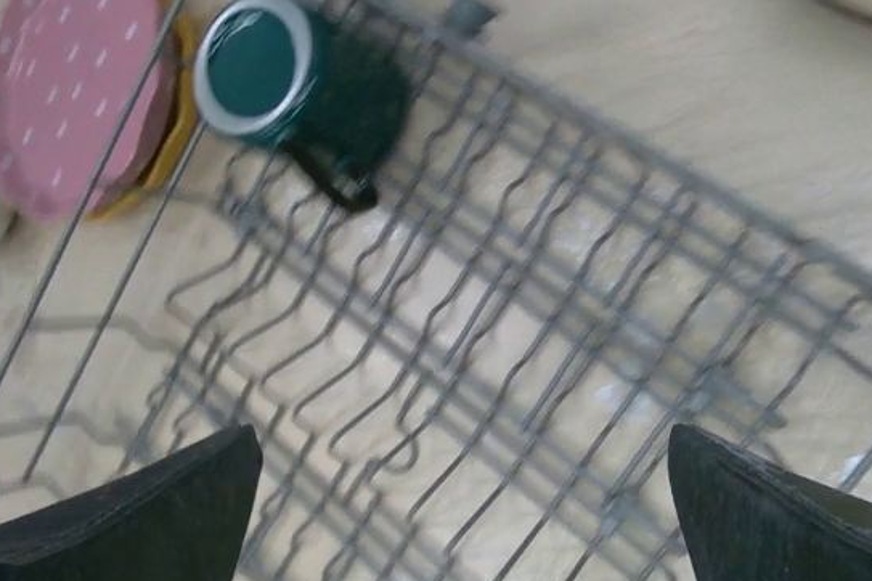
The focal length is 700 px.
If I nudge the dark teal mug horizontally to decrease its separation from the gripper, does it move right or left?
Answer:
right
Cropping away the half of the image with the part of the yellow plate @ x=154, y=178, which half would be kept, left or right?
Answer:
right
